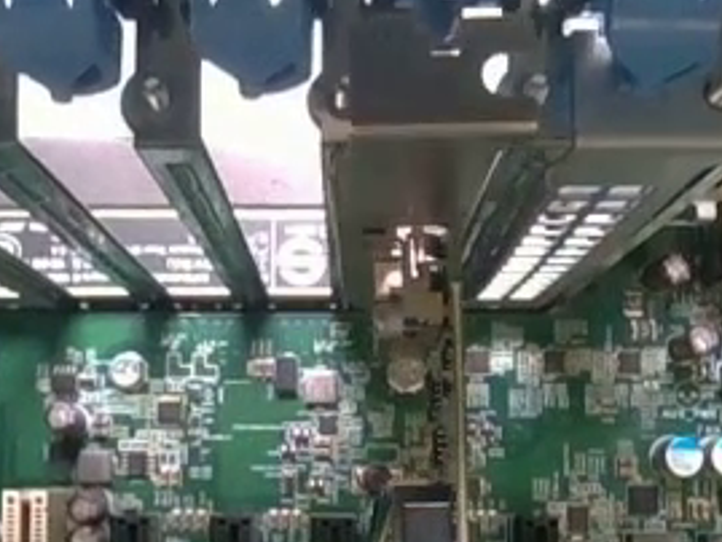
I need to know: is the surface at (1, 277) over 41 cm from the camera? No.
Looking at this photo, would you say the surface at (688, 28) is nearer to the camera than the green motherboard at pixel (250, 427)? Yes.
Range to the surface at (449, 272)? Give it in cm. 18.5
The surface at (28, 376) and the surface at (216, 173): which is further from the camera? surface at (28, 376)
Please determine how far apart the surface at (216, 173) and the green motherboard at pixel (250, 427) are. Give it in cm. 9.9
From this vantage point, how far off is the surface at (618, 60)? Give it in cm. 11.1
How far do you reckon the surface at (1, 277) is from the surface at (28, 376)? Give it in cm. 3.5
depth from camera for the surface at (519, 178)
Give it in cm. 13.2
